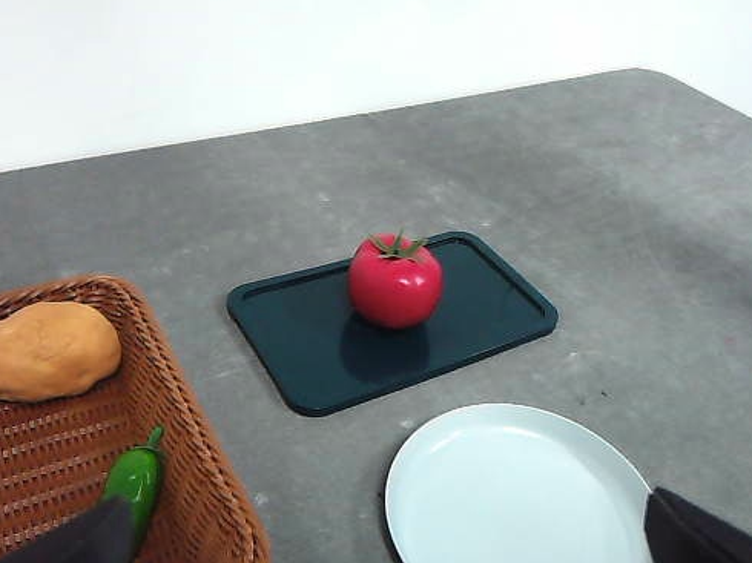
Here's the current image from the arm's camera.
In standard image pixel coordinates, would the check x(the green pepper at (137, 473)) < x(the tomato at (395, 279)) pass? Yes.
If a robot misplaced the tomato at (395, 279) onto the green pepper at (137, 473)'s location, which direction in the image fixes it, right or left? Right.
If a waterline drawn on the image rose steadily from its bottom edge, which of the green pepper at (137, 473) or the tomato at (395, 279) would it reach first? The green pepper.
